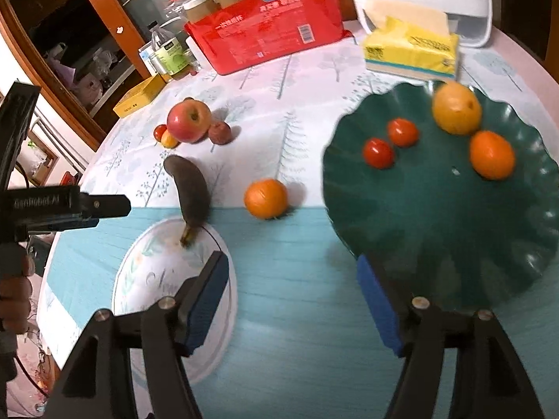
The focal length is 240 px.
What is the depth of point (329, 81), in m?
0.328
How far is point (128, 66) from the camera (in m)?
1.315
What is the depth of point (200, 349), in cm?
17.4
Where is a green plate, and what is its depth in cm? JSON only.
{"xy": [488, 255], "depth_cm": 13.4}
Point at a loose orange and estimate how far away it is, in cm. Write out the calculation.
Pixel: (266, 199)
Edges: (244, 203), (288, 195)
Size in pixels = √((288 − 244)² + (203 − 195)²) = 45 px
Actual size ≈ 4.0 cm
Depth = focal length × actual size ÷ size in pixels = 240 × 4.0 ÷ 45 = 21.3 cm
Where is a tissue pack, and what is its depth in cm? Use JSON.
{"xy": [410, 51], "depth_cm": 24.8}
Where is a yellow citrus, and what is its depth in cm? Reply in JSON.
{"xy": [457, 108], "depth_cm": 17.8}
